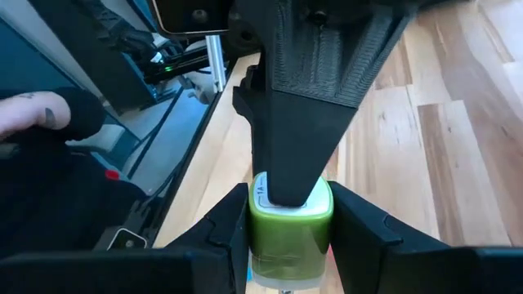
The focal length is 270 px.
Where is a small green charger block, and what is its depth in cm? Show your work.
Pixel: (289, 229)
Opposite edges: (250, 228), (328, 236)
Size in pixels = sqrt((328 - 250)^2 + (236 - 228)^2) = 78 px
True size: about 2.6 cm
Distance = focal length * true size / size in pixels = 270 * 2.6 / 78 = 9.0 cm
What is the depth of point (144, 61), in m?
0.65
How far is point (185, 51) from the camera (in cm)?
67.3
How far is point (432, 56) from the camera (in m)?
0.34
